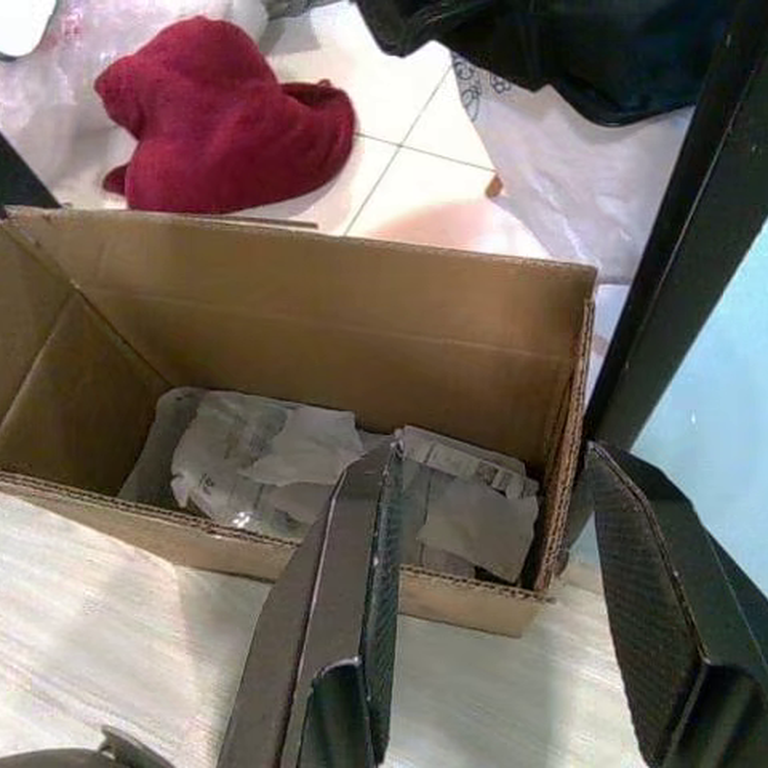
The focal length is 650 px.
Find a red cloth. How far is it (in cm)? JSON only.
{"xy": [234, 140], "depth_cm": 91.8}
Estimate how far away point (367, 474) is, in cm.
9.8
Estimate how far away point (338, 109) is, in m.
1.037
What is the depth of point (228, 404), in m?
0.664
